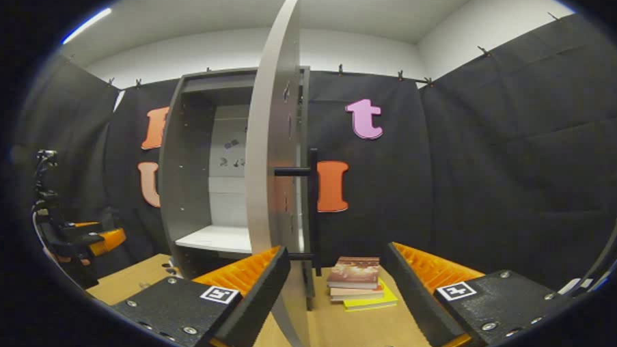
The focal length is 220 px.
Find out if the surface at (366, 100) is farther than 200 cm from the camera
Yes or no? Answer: No
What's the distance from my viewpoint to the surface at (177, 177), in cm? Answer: About 62.3 cm
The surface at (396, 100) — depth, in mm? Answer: About 1041 mm
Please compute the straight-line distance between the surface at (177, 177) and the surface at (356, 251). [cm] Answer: About 86.1 cm
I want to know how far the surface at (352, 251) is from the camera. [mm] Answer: About 994 mm
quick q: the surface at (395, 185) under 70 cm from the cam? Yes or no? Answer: No
